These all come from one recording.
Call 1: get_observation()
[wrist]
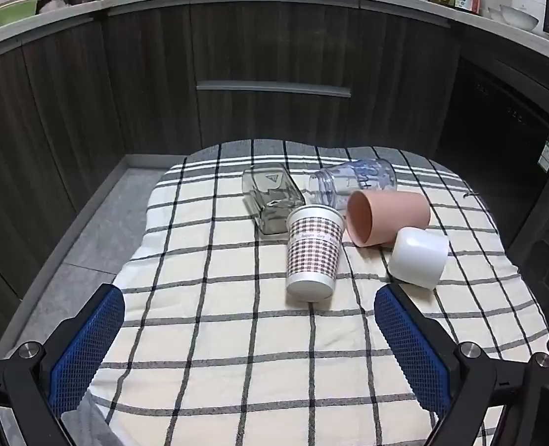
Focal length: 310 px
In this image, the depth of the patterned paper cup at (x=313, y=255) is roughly 31.2 cm.
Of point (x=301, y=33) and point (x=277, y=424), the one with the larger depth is point (x=301, y=33).
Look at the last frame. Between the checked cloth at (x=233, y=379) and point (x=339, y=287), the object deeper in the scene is point (x=339, y=287).
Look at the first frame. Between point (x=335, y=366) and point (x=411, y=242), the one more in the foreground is point (x=335, y=366).
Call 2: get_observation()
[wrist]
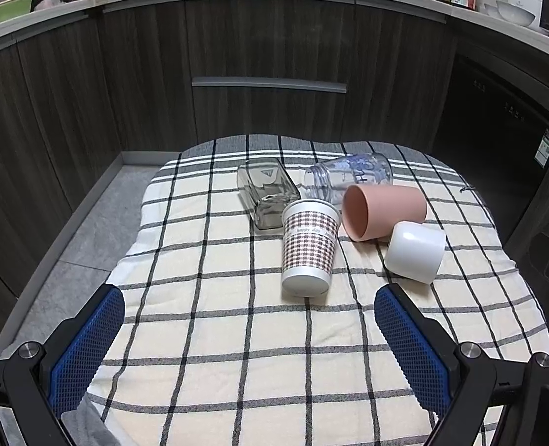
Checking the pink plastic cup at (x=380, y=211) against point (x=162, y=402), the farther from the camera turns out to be the pink plastic cup at (x=380, y=211).
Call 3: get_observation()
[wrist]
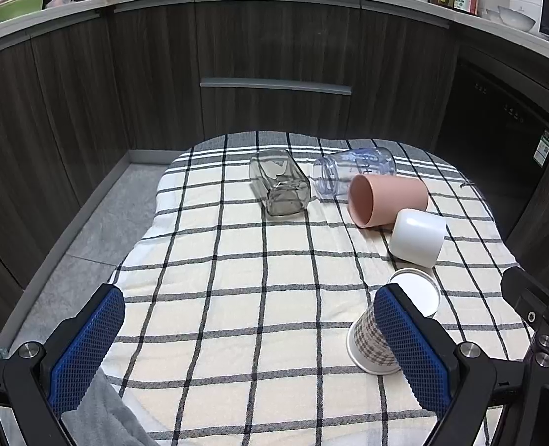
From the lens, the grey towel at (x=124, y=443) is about 17.8 cm away.
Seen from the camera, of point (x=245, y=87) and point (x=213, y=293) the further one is point (x=245, y=87).
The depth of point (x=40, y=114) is 66.9 cm.
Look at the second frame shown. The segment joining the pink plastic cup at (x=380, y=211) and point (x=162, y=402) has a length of 31.6 cm.
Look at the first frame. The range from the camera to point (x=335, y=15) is 83.9 cm.
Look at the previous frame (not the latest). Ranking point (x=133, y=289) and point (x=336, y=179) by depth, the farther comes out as point (x=336, y=179).
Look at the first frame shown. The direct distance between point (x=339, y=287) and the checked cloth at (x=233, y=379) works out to 16.1 cm.
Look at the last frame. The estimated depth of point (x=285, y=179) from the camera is 40.2 cm.
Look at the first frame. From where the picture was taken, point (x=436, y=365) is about 6.8 cm away.
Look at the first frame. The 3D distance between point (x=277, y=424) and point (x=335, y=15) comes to 108.8 cm.
